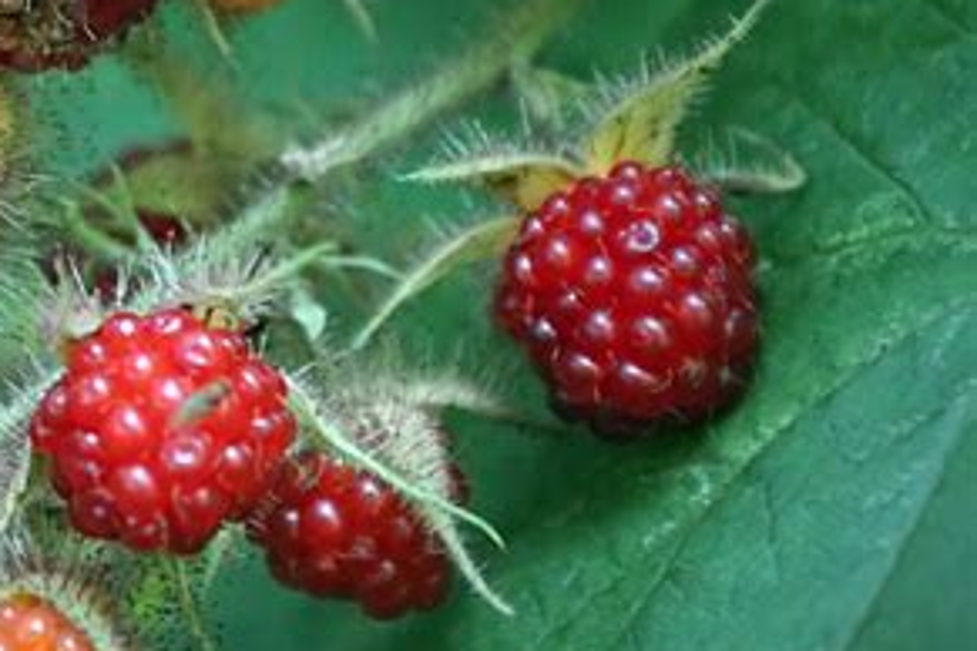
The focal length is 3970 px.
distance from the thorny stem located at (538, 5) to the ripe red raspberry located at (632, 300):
2.3 centimeters
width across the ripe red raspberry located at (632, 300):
1.1 centimeters
